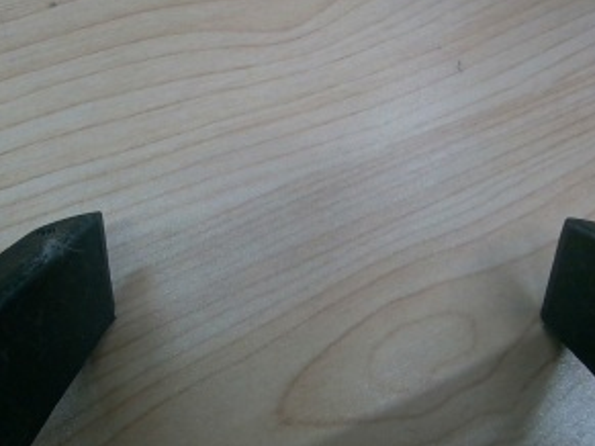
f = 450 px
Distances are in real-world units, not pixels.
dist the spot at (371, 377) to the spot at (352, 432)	1.1 cm
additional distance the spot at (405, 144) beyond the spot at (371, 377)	2.4 cm
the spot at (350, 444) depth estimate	8.6 cm
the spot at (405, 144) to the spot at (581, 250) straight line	5.0 cm
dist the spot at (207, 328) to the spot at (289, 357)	1.8 cm
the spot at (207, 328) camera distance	9.4 cm
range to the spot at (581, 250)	7.6 cm
